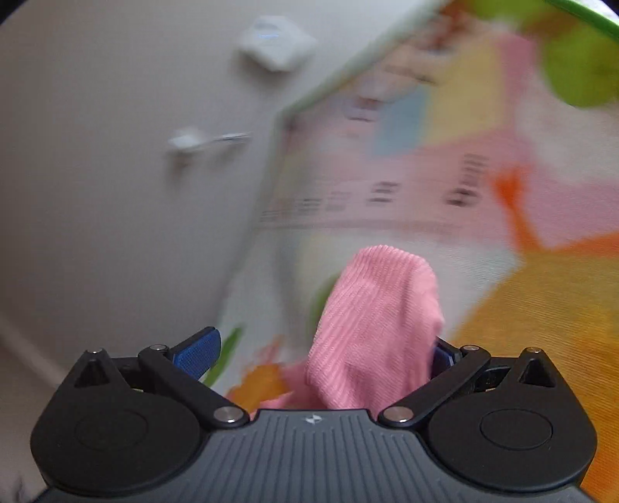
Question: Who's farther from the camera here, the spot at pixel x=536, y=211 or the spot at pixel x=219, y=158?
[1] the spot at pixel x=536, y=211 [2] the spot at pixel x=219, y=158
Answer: [2] the spot at pixel x=219, y=158

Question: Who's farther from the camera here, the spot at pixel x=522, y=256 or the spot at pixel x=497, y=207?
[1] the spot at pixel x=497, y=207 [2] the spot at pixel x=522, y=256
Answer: [1] the spot at pixel x=497, y=207

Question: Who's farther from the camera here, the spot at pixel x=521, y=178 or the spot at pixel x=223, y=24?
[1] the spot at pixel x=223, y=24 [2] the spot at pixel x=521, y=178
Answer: [1] the spot at pixel x=223, y=24

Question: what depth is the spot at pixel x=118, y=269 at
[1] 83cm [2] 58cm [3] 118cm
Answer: [1] 83cm

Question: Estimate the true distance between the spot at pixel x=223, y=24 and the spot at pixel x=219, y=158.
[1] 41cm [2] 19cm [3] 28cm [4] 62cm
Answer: [1] 41cm

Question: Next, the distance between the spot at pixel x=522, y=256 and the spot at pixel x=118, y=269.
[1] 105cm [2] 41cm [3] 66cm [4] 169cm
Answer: [1] 105cm

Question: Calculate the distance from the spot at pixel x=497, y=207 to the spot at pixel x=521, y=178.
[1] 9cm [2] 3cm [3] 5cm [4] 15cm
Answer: [2] 3cm

